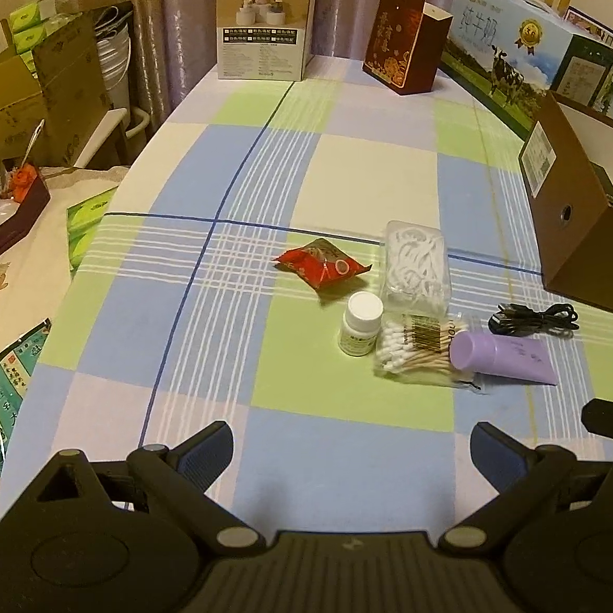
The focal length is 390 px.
How far do you reckon the red packet @ (320, 262) is from the brown box @ (410, 31), in cm?
40.8 cm
How about the white bottle @ (363, 314), does it exceed 6 cm across? Reply YES or NO.
NO
Tell me which of the brown box @ (410, 31) and the red packet @ (320, 262) sits nearer to the lens.
The red packet
Which object lies further away from the lens, the white bottle @ (363, 314) or the cardboard box @ (259, 50)?
The cardboard box
